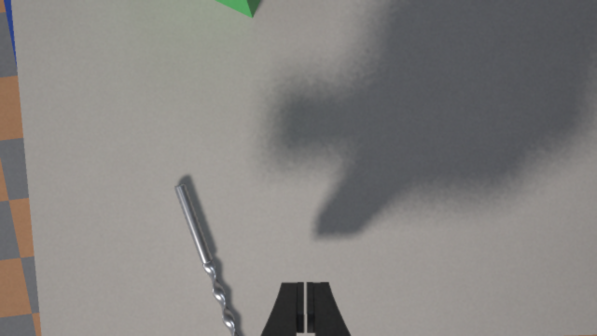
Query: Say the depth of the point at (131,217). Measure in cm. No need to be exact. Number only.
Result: 13
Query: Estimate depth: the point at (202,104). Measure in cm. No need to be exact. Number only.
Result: 13
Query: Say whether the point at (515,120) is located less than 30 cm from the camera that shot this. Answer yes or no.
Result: Yes.
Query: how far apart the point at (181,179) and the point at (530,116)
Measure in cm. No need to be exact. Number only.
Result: 11
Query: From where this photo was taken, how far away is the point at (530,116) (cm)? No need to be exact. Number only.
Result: 13
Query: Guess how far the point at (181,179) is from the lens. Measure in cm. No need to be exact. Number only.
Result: 13
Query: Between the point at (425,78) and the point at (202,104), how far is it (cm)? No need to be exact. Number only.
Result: 7
